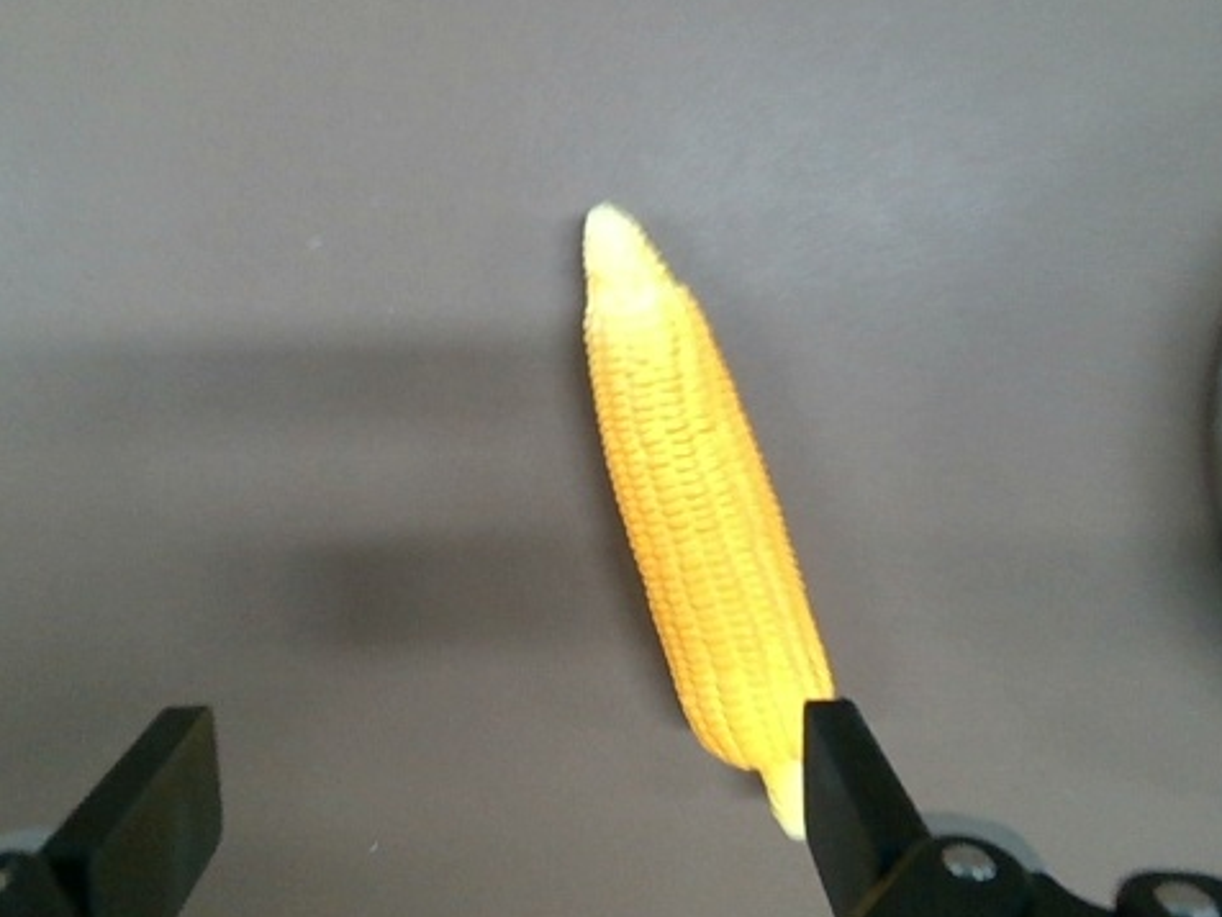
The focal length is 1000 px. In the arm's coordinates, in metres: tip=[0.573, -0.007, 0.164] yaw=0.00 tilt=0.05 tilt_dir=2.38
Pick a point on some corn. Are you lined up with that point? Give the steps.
Corn: pixel (694, 494)
Where the gripper would land: (561, 492)
Error right in the image ~ 0.042 m
Error up in the image ~ 0.008 m
Image right, in the arm's axes = (cos(yaw), sin(yaw)) = (cos(0.00), sin(0.00)) = (1.000, 0.000)
Image up, in the arm's axes = (-sin(yaw), cos(yaw)) = (0.000, 1.000)
Move = error right * image right + error up * image up = 0.042 * (1.000, 0.000) + 0.008 * (0.000, 1.000) = (0.042, 0.008) m
Goal = tip + move = (0.573, -0.007) + (0.042, 0.008) = (0.615, 0.001) m
Length of the move = sqrt(0.042**2 + 0.008**2) = 0.043 m
Lined up (within 0.02 m)? 0.043 >= 0.02, so no
